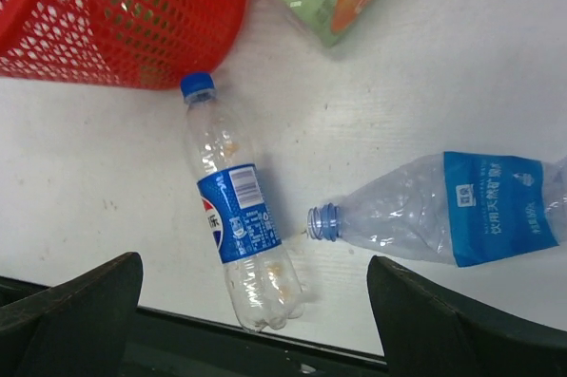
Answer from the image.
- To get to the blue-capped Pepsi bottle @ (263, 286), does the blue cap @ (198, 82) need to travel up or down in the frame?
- down
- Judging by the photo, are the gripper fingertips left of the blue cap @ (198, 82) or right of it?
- right
